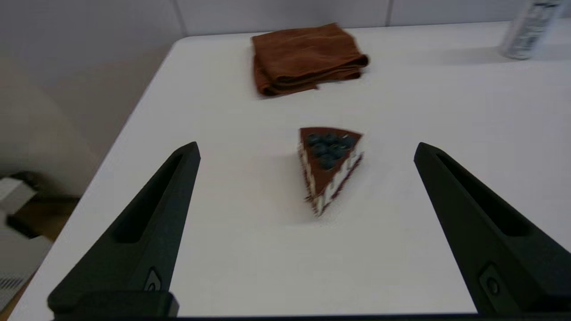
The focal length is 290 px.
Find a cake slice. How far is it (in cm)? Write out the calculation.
Location: (330, 148)
Opposite edges: (329, 127), (333, 199)
Apparent span = √((333 - 329)² + (199 - 127)²) = 72 px
Real span ≈ 7.7 cm
Distance = focal length · real span / apparent span = 290 · 7.7 / 72 = 31.0 cm
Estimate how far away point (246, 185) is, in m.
0.327
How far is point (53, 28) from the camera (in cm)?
59.2
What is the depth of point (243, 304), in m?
0.245
